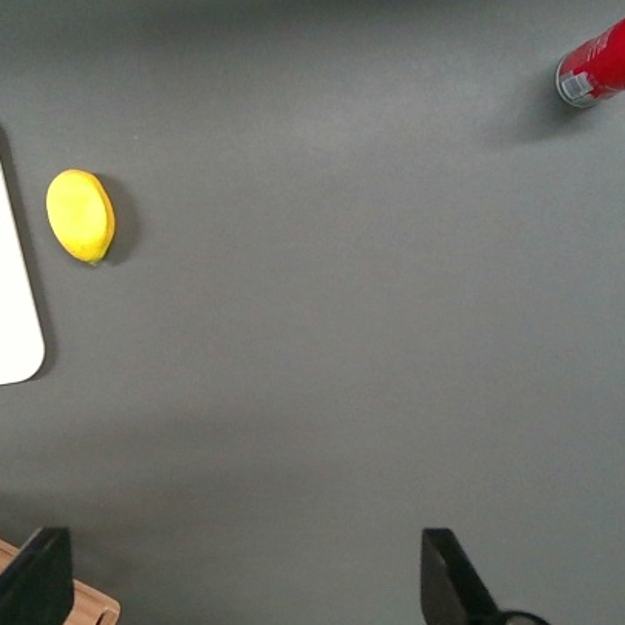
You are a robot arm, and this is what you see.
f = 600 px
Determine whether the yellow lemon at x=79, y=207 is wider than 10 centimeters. no
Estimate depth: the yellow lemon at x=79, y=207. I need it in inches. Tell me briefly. The yellow lemon at x=79, y=207 has a depth from the camera of 21.1 inches.
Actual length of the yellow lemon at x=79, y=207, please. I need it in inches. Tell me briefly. The length of the yellow lemon at x=79, y=207 is about 3.3 inches.
